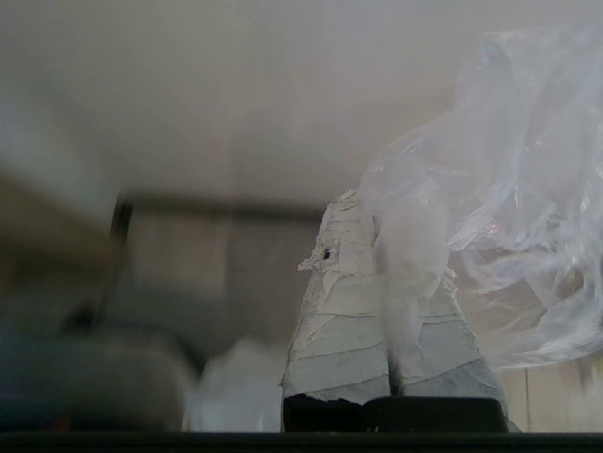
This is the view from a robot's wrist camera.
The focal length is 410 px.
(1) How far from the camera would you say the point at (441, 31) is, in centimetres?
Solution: 33.9 cm
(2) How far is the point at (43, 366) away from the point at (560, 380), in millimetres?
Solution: 868 mm
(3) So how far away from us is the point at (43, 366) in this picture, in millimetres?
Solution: 553 mm
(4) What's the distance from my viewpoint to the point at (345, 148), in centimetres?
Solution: 56.2 cm
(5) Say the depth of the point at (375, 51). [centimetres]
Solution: 37.1 cm
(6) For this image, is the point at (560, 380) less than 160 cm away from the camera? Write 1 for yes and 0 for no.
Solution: 1
